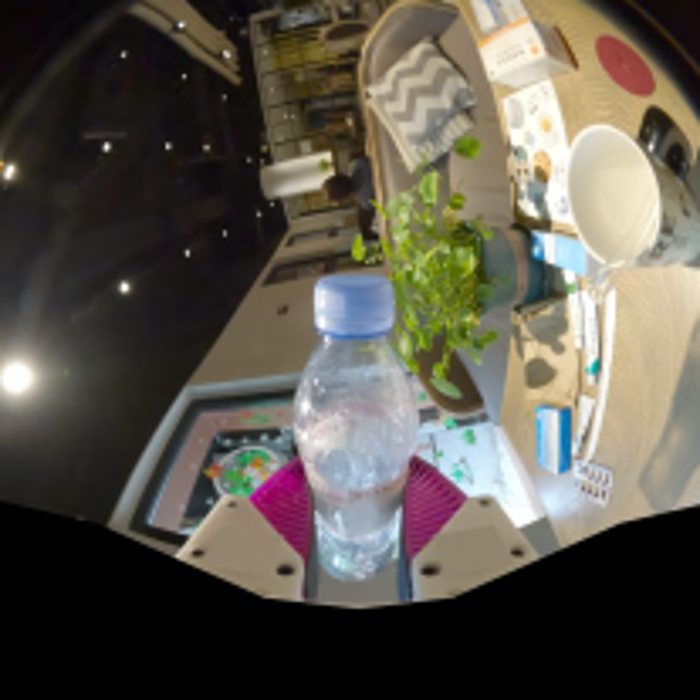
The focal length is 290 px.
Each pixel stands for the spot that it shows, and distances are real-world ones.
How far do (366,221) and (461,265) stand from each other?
377.7 cm

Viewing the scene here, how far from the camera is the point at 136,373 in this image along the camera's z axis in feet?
6.281

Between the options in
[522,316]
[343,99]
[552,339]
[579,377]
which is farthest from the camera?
[343,99]

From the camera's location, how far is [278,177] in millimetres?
4481

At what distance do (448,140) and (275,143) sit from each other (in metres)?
5.585

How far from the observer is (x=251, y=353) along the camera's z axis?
7.391ft

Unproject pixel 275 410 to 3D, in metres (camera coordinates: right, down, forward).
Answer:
(-0.469, 0.384, 1.796)

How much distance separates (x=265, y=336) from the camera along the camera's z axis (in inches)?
97.21

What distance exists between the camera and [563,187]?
0.839ft

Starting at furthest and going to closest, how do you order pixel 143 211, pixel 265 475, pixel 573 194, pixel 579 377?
pixel 143 211, pixel 265 475, pixel 579 377, pixel 573 194

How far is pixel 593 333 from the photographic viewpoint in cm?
26.7

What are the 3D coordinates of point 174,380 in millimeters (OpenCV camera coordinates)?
(-1449, 260, 2113)

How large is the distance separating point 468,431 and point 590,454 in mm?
1174

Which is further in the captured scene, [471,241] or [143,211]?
[143,211]

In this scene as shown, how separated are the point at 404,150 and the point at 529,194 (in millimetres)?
915

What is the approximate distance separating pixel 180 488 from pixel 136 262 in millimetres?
2064

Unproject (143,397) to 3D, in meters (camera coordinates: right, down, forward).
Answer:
(-1.596, 0.378, 1.845)

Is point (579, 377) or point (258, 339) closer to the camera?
point (579, 377)

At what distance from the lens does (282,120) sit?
4.530 meters

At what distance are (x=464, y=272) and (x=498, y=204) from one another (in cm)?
72.3

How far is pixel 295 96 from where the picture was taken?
13.704 feet

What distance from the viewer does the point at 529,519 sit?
874mm

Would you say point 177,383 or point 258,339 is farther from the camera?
point 258,339
